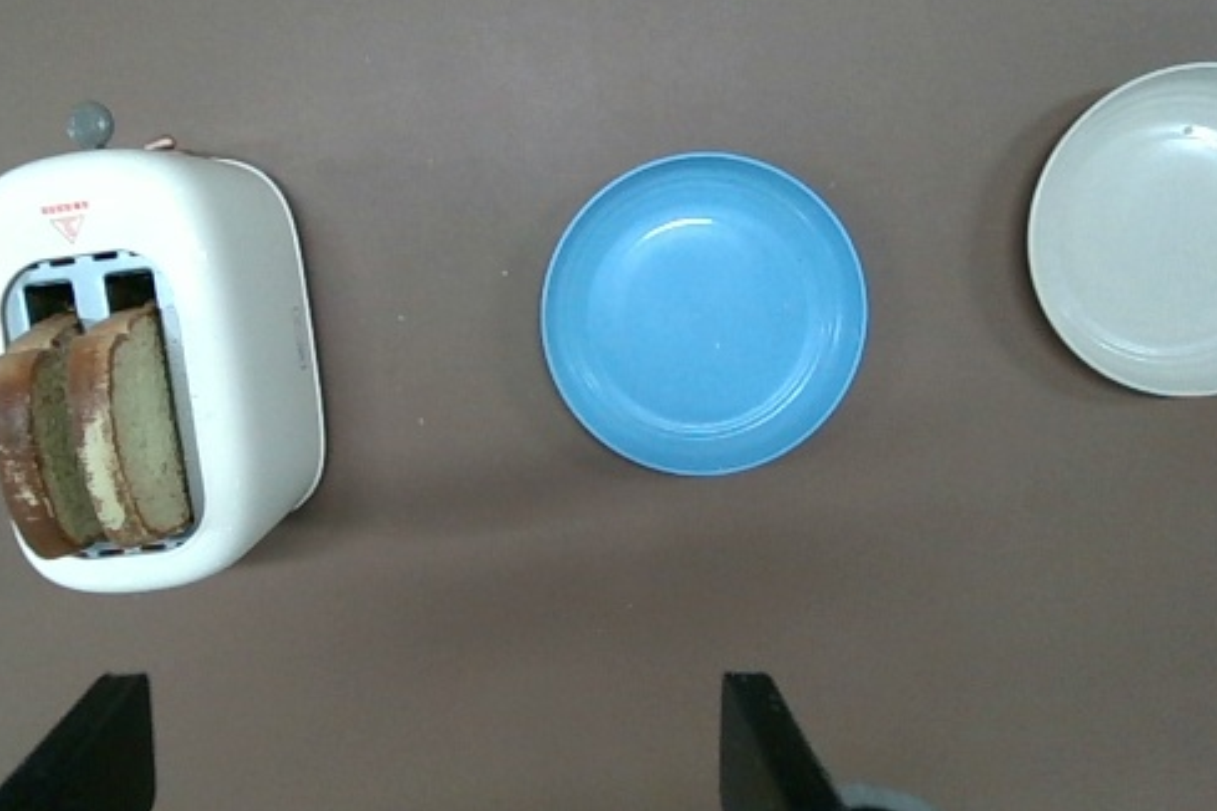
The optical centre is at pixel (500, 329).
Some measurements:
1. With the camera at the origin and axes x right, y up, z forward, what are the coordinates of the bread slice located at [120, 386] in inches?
[-6.6, -1.0, 16.7]
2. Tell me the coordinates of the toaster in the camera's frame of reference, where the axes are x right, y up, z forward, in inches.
[-7.8, 1.8, 18.3]
